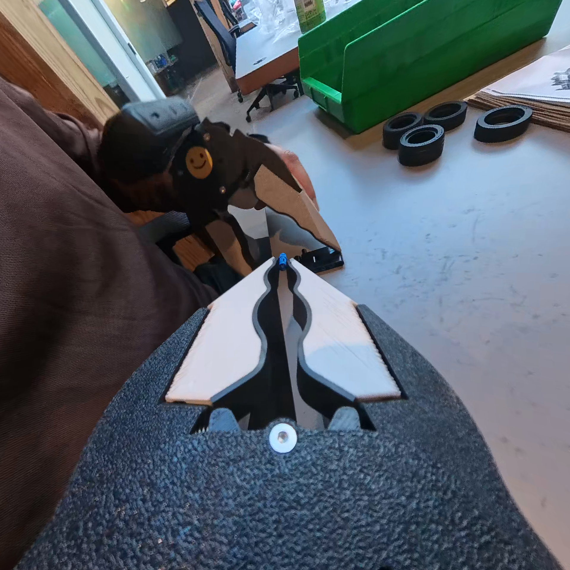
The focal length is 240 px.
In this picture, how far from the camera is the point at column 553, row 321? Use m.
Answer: 0.142m
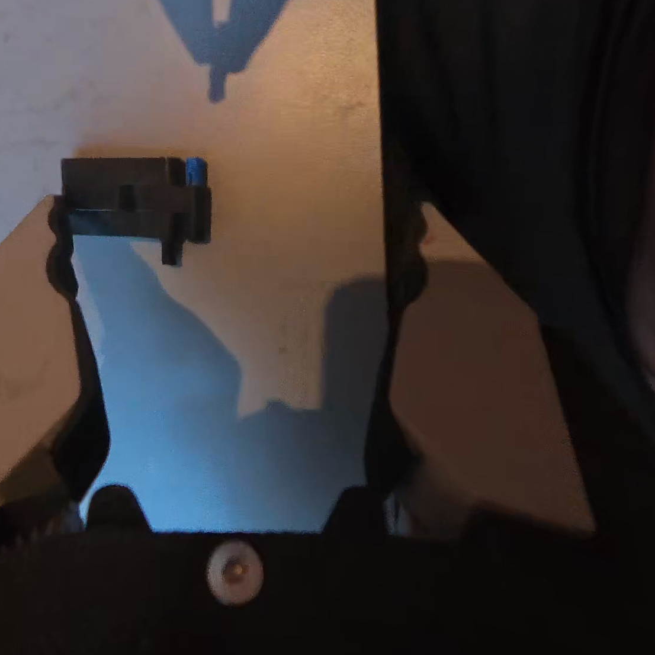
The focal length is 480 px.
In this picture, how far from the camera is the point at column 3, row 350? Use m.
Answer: 0.074m
